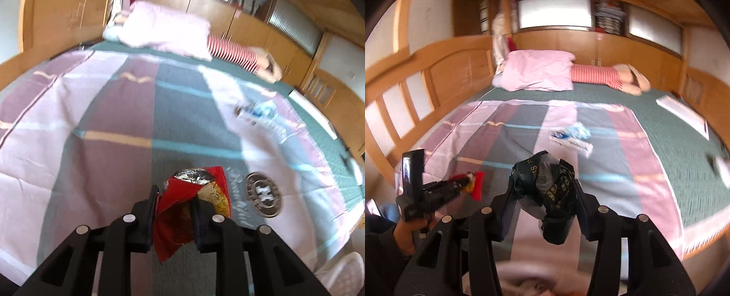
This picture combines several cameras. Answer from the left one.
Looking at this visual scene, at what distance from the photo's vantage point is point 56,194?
0.404ft

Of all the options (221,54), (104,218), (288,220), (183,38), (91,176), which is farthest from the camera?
(221,54)

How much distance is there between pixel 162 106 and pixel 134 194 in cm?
18.1

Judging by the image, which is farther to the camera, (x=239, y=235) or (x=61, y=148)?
(x=61, y=148)

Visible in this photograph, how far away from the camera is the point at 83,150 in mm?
173

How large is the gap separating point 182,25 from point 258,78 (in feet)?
1.745

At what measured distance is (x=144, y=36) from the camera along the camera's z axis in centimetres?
57.8

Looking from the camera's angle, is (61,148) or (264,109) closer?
(61,148)

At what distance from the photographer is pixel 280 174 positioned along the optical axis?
248 millimetres

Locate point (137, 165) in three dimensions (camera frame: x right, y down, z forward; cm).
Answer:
(-5.5, 2.1, 18.4)

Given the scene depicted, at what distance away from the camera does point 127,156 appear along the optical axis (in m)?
0.188

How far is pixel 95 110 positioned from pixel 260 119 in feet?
1.145

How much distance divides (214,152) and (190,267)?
166mm

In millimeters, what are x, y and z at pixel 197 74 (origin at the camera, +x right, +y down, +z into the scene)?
(54, -243, 474)

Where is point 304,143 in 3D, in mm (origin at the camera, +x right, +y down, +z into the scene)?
(397, -18, 389)

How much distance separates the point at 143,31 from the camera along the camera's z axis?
567 millimetres

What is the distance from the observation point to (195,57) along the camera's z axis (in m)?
0.656

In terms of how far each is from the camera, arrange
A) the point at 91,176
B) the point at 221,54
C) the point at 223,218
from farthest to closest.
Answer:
1. the point at 221,54
2. the point at 91,176
3. the point at 223,218

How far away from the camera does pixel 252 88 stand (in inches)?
21.81

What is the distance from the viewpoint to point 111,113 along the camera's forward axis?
0.234 m

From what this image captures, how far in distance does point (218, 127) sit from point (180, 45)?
0.564m

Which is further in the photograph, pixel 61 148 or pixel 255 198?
pixel 255 198

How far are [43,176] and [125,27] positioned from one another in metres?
0.758
